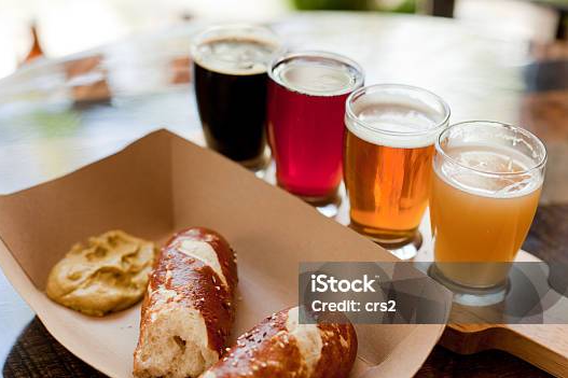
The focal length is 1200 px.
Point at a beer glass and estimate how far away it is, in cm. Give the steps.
Pixel: (482, 204)
Edge pixels: (467, 303), (495, 122)
Size in the image = √((495 - 467)² + (303 - 122)²) = 183 px
Actual size ≈ 10.0 cm
Depth = focal length × actual size / size in the image = 1200 × 10.0 / 183 = 65.6 cm
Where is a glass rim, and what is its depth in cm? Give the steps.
Pixel: (495, 125)
Edge pixels: (435, 141), (546, 152)
Size in the image = √((546 - 435)² + (152 - 141)²) = 112 px
Actual size ≈ 5.9 cm
Depth = focal length × actual size / size in the image = 1200 × 5.9 / 112 = 63.2 cm
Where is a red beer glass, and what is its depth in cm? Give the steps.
Pixel: (310, 123)
Edge pixels: (308, 200), (310, 52)
Size in the image = √((310 - 308)² + (200 - 52)²) = 148 px
Actual size ≈ 9.0 cm
Depth = focal length × actual size / size in the image = 1200 × 9.0 / 148 = 73.0 cm
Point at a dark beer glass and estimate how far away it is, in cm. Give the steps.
Pixel: (234, 89)
Edge pixels: (231, 26), (237, 161)
Size in the image = √((237 - 231)² + (161 - 26)²) = 135 px
Actual size ≈ 8.6 cm
Depth = focal length × actual size / size in the image = 1200 × 8.6 / 135 = 76.4 cm
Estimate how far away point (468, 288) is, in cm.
67.0
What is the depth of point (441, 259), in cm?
67.7
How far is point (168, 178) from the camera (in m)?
0.754
